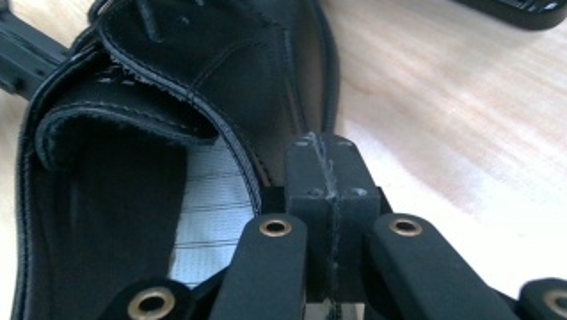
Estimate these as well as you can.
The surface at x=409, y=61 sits 18.6 cm from the camera.
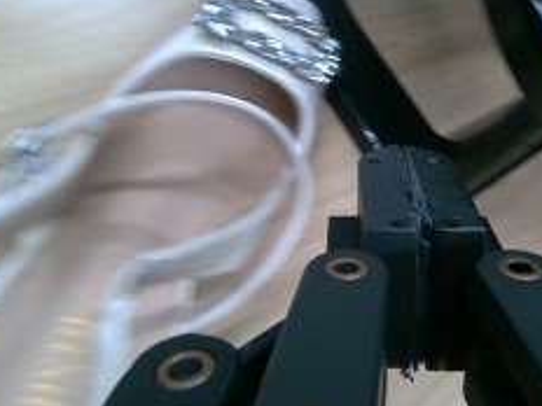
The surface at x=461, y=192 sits 9.2 cm from the camera.
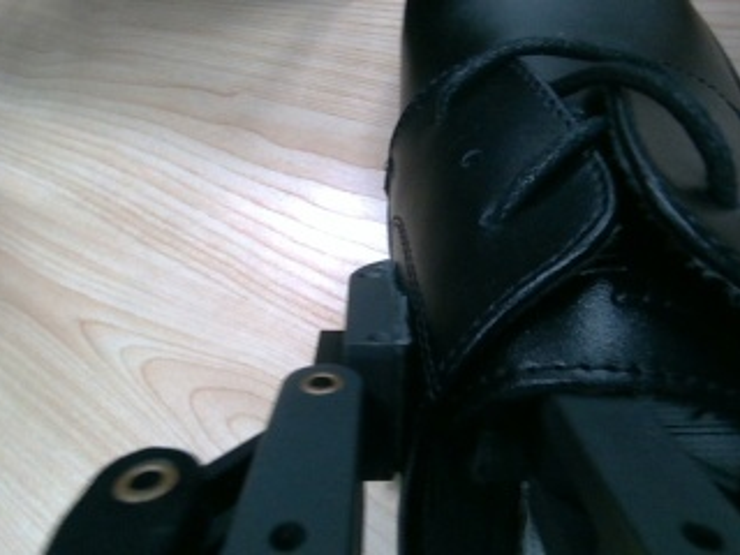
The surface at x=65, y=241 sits 25.7 cm from the camera.
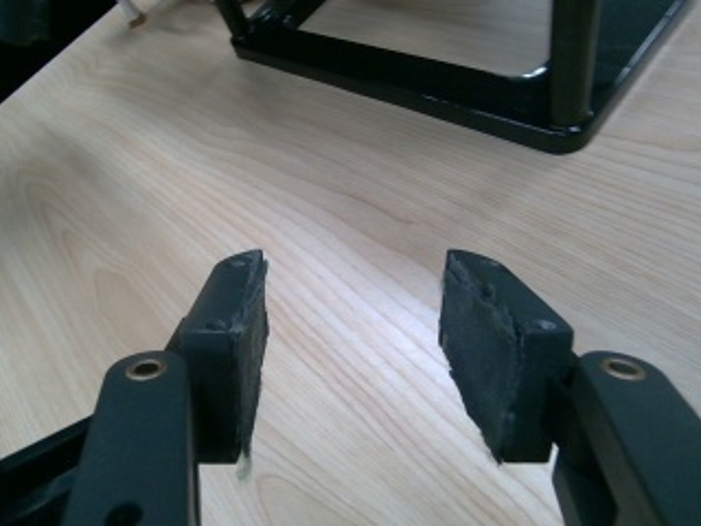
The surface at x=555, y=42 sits 18.9 cm from the camera.
